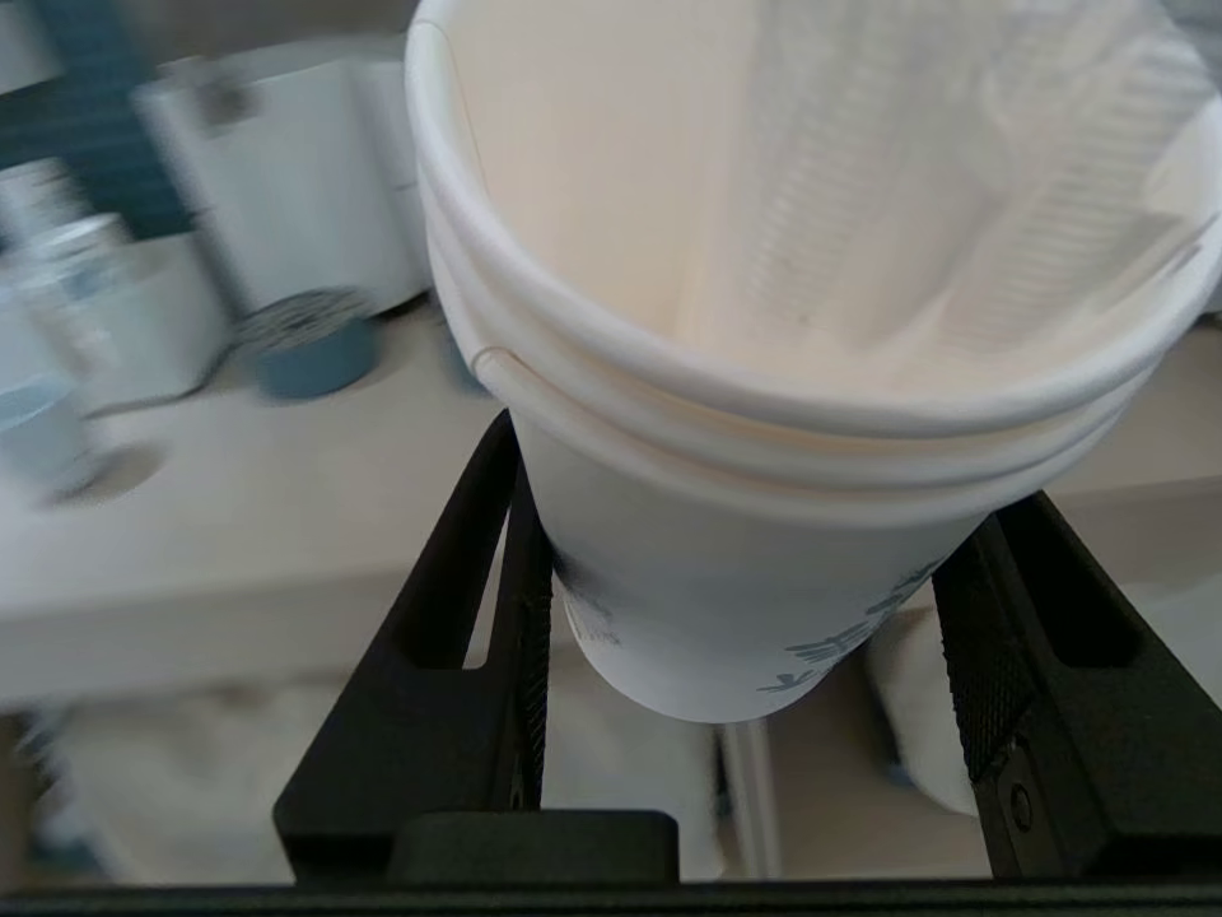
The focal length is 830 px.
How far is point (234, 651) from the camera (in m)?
0.589
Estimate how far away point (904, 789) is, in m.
0.891
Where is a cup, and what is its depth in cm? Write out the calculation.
Position in the image: (28, 424)
Edge pixels: (11, 389), (59, 497)
Apparent size = √((59 - 11)² + (497 - 389)²) = 118 px
True size ≈ 9.2 cm
Depth = focal length × true size / apparent size = 830 × 9.2 / 118 = 64.7 cm
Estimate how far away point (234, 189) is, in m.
0.726
